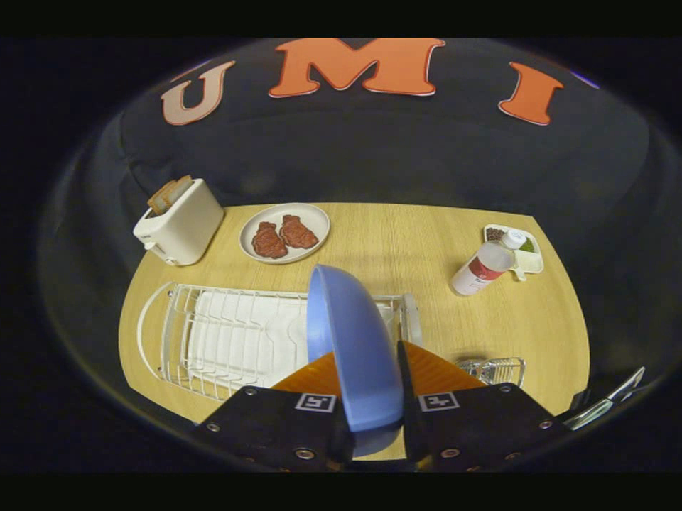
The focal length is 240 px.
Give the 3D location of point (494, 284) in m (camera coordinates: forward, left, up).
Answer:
(0.369, -0.283, -0.070)

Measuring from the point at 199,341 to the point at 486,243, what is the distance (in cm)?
49.7

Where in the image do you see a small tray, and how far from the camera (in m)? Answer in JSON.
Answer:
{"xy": [532, 259], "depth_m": 0.385}

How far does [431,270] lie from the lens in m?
0.404

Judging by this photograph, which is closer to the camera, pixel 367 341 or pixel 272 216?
pixel 367 341

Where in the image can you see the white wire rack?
(224, 341)

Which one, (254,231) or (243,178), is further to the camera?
(243,178)

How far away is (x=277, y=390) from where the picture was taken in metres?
0.070

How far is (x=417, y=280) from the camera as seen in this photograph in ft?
1.287

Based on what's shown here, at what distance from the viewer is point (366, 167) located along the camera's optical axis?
51.0 centimetres

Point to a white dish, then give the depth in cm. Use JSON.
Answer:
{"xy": [319, 216], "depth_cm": 49.4}

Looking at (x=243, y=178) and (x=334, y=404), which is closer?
(x=334, y=404)

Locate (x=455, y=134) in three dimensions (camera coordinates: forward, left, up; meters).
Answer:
(0.371, -0.223, 0.355)

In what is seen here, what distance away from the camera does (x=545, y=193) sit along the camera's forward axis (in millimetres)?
449

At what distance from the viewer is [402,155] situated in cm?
46.0

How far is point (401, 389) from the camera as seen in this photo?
73 mm

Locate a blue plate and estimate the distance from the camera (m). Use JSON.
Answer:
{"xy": [351, 348], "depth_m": 0.089}

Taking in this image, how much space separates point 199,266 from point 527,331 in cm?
67.1

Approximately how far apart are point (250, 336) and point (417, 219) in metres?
0.452

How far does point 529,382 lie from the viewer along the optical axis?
0.726 ft

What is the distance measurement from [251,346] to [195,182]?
1.481ft
